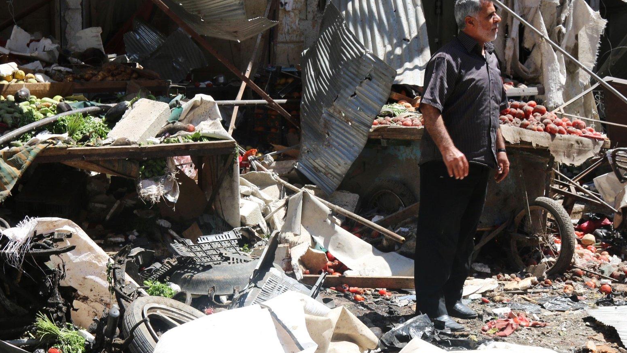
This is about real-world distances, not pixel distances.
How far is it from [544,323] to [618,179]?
238 cm

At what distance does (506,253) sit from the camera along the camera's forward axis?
20.9ft

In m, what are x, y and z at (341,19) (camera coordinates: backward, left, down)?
(-7.80, -0.30, -1.70)

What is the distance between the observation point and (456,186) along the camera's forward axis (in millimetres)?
4440

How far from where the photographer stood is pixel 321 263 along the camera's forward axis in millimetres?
5883

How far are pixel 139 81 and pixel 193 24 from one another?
1.15 metres

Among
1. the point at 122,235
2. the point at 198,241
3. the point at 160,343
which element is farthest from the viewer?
the point at 122,235

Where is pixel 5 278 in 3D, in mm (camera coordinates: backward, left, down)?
(-3620, 1588, 527)

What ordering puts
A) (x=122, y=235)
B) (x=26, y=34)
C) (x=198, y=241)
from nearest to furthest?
(x=198, y=241), (x=122, y=235), (x=26, y=34)

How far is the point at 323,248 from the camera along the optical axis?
603cm

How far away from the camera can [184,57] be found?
9791 millimetres

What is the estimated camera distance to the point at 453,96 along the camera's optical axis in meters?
4.43

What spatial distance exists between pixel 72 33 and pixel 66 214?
4.40 meters

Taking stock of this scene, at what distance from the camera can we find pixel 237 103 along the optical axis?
7.42 metres

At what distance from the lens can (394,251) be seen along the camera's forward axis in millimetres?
6405

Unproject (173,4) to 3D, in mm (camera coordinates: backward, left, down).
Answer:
(-6471, 1269, -1561)

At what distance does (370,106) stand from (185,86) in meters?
2.54

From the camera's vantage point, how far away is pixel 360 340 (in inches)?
160

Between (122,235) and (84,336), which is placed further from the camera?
(122,235)

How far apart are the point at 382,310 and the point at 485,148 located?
149 centimetres

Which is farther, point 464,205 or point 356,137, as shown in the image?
point 356,137

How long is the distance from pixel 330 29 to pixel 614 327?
15.1ft
